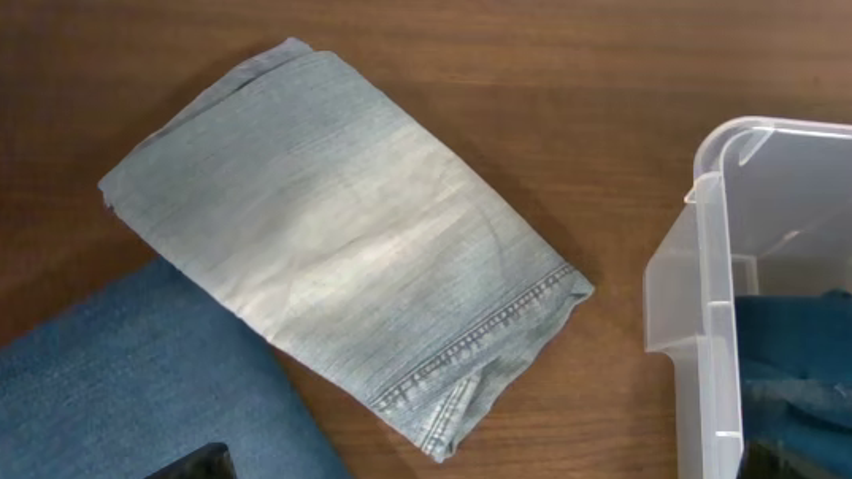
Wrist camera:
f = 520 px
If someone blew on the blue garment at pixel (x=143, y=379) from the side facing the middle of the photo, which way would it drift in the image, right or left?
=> Left.
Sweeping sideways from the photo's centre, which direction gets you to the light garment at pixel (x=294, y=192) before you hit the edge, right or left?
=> Left.
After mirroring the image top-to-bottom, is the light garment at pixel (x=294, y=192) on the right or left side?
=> Left.
